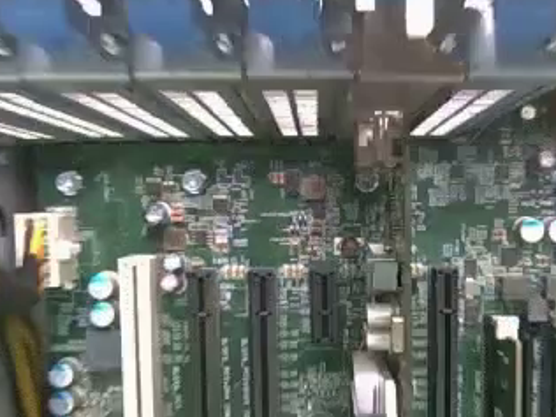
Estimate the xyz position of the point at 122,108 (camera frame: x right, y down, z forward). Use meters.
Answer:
(-0.035, -0.023, 0.167)

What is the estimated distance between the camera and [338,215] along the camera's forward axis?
23.8cm

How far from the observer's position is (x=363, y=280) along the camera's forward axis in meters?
0.24

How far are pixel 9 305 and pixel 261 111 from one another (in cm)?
8.2

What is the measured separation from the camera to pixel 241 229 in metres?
0.24

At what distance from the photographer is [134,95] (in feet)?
0.49

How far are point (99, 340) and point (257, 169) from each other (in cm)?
7.8

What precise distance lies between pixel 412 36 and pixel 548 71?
2.6 cm

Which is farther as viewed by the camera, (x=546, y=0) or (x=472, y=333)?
(x=472, y=333)

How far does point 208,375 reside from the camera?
9.35 inches

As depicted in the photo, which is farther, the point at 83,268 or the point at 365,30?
the point at 83,268

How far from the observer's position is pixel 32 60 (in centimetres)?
13.3

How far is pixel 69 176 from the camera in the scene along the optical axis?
0.795 feet

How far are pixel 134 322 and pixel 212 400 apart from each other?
3.8 cm

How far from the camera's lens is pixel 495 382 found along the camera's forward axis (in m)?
0.23

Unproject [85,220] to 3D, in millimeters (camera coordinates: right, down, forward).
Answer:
(-65, 5, 242)

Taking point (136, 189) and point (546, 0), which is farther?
point (136, 189)

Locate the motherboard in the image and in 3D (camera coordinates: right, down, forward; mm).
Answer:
[284, 217], at (2, 3, 239)
